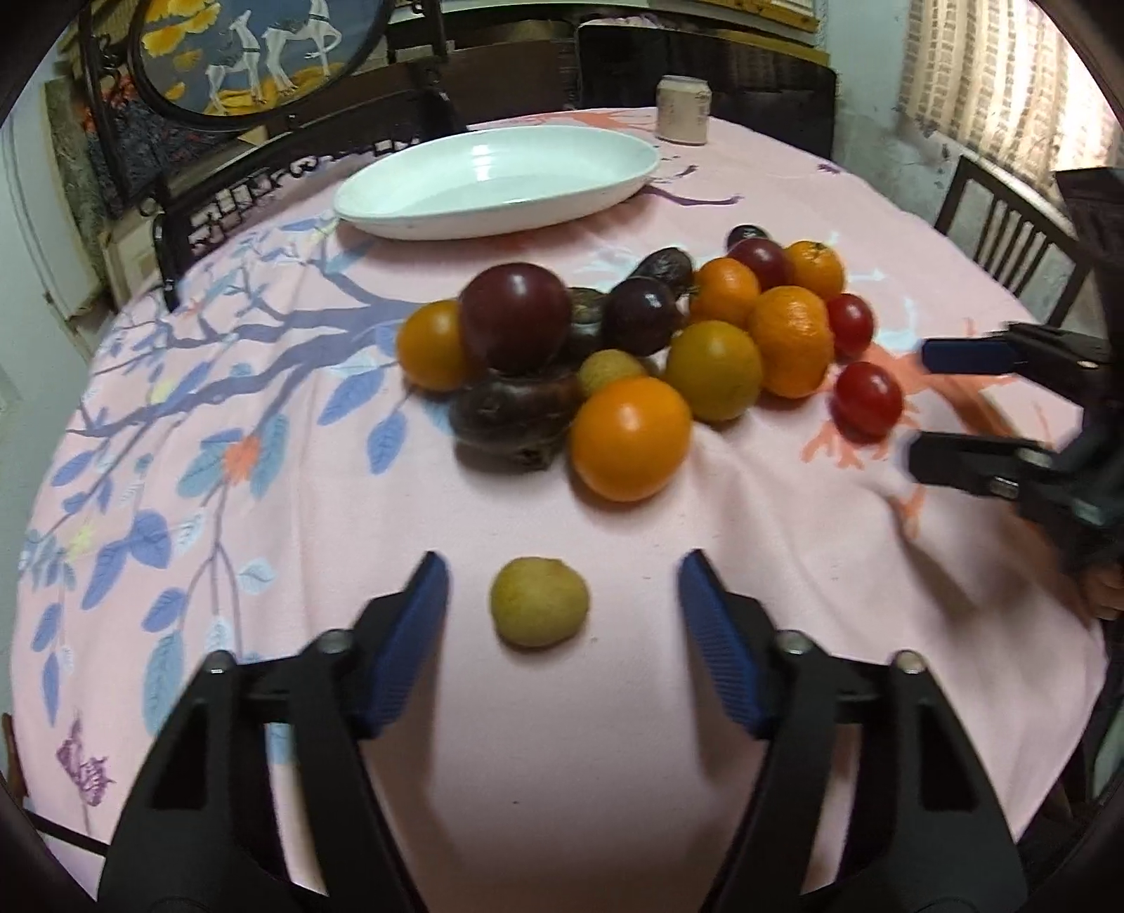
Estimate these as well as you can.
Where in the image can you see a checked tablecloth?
Not found
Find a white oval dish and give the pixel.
[491, 183]
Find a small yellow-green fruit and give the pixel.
[539, 602]
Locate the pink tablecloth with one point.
[280, 562]
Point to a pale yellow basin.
Not in the image
